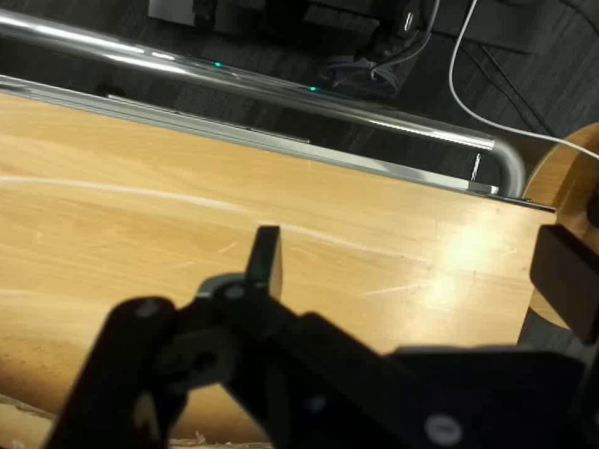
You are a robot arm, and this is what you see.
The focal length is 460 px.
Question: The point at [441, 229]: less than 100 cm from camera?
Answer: Yes.

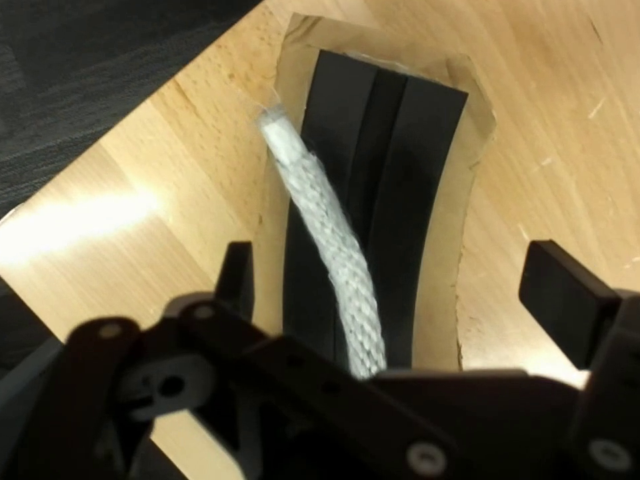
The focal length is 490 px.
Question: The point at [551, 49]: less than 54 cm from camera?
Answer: Yes.

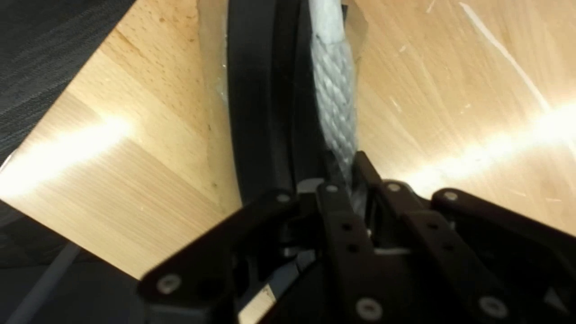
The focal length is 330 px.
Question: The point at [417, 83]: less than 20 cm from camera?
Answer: No.

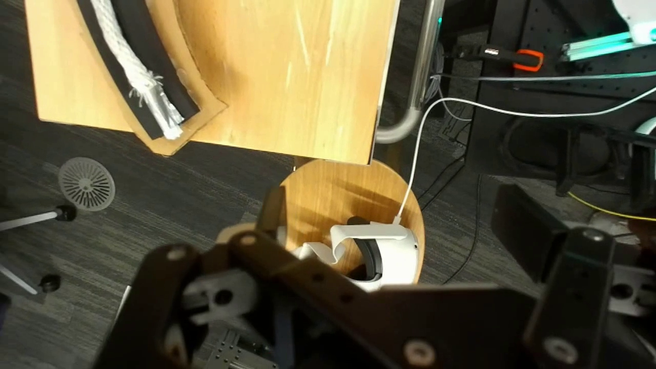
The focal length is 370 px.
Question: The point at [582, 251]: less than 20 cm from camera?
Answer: Yes.

